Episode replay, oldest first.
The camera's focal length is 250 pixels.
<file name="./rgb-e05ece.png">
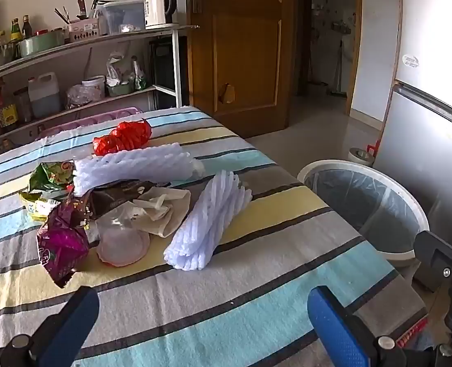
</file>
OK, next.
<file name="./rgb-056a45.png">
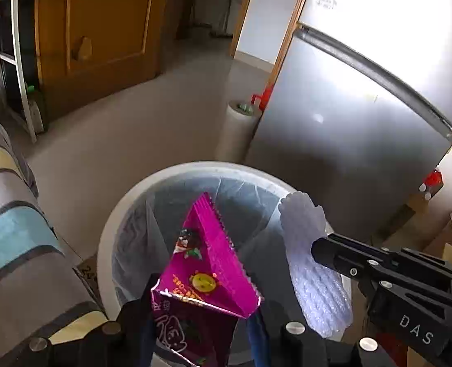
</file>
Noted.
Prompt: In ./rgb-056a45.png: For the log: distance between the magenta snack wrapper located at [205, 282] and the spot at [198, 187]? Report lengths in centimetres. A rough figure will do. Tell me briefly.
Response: Somewhere around 22 centimetres.

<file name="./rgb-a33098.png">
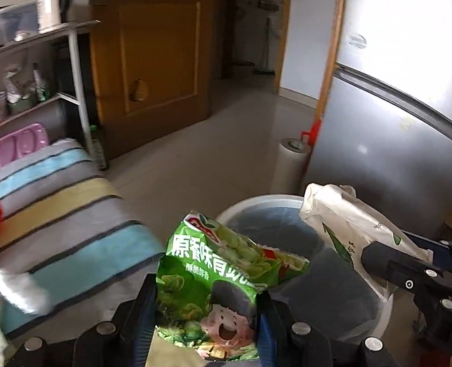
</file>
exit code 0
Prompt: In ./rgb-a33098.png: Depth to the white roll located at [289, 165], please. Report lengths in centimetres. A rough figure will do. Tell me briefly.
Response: 97 centimetres.

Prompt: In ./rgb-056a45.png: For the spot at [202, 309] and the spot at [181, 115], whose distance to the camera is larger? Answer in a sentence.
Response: It would be the spot at [181, 115].

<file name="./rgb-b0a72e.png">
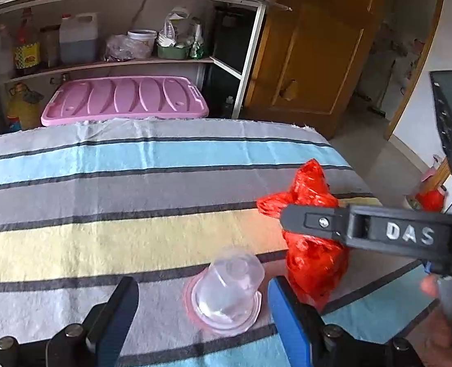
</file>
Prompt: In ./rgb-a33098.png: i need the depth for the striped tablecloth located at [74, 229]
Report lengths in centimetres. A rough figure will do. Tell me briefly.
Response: Close to 22 centimetres.

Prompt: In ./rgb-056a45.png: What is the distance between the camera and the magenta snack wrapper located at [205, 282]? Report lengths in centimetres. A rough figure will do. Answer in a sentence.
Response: I'd estimate 8 centimetres.

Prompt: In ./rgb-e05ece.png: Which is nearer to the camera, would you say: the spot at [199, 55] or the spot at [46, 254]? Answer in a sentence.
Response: The closer one is the spot at [46, 254].

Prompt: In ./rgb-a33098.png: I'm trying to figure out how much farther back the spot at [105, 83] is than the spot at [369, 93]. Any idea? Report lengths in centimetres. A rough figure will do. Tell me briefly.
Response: 46 centimetres farther.

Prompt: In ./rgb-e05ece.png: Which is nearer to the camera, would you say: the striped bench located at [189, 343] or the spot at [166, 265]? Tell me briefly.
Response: the striped bench located at [189, 343]

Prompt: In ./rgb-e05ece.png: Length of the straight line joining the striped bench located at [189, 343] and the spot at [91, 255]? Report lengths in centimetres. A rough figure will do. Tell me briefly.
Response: Best guess: 12 centimetres.

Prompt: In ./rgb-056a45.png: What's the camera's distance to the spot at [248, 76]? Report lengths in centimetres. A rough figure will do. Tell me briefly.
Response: Estimated at 202 centimetres.

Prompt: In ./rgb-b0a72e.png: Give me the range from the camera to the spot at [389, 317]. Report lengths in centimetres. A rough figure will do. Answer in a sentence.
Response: I'd estimate 15 centimetres.

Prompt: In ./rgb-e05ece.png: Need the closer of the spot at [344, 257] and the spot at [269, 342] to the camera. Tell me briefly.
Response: Going with the spot at [269, 342].

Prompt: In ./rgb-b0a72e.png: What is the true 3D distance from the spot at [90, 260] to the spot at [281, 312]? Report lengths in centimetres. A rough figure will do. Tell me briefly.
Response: 12 centimetres

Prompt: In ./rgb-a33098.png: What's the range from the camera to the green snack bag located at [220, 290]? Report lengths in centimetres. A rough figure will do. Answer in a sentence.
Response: The green snack bag located at [220, 290] sits about 9 centimetres away.

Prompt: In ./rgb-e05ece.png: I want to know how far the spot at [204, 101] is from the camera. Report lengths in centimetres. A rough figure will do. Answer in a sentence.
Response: The spot at [204, 101] sits about 135 centimetres away.

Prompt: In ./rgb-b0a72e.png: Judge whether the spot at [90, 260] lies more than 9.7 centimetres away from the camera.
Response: yes

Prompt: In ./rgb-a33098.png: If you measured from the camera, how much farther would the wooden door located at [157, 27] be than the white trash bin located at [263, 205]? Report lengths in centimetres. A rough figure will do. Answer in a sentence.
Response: That's about 72 centimetres.

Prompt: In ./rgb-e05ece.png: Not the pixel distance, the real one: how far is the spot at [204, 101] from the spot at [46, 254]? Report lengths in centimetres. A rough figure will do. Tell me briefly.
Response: Straight line: 130 centimetres.

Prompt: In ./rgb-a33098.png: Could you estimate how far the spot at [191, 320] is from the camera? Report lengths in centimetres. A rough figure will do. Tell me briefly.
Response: Roughly 9 centimetres from the viewpoint.

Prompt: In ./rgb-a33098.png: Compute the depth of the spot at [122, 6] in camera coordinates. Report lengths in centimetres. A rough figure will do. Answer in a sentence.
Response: The spot at [122, 6] sits about 86 centimetres away.

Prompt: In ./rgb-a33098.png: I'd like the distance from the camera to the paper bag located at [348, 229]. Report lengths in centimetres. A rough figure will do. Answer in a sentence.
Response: It's roughly 13 centimetres from the lens.

